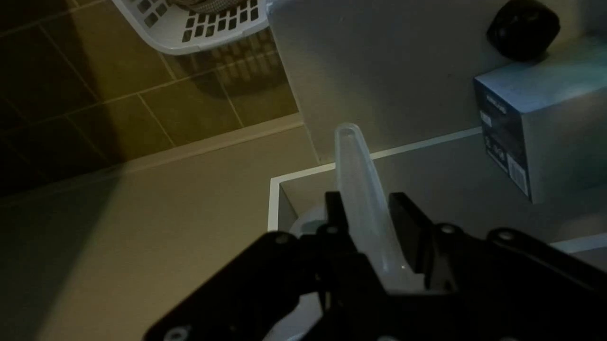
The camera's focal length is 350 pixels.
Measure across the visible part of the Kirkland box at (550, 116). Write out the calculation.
True size ≈ 13.6 cm
Edge pixels: (540, 61), (565, 194)
Size in pixels = √((565 − 540)² + (194 − 61)²) = 135 px
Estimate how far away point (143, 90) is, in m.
1.246
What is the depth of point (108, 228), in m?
1.183
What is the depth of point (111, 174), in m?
1.431
